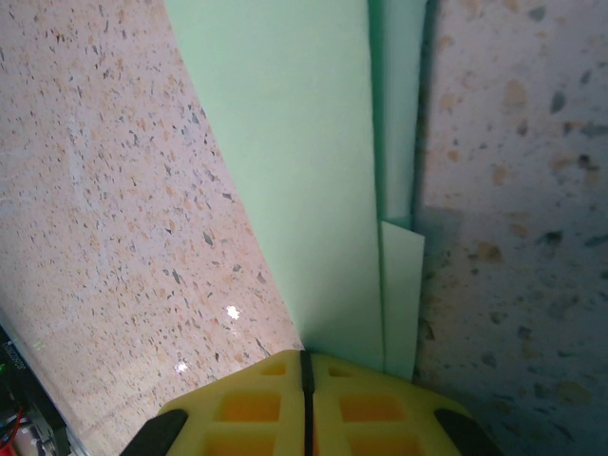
measured depth of the spot at pixel x=156, y=31 ... 93 millimeters
measured distance the spot at pixel x=519, y=174 to the spot at pixel x=178, y=277 ... 103 millimeters
camera range to the spot at pixel x=519, y=174 ... 52 millimeters
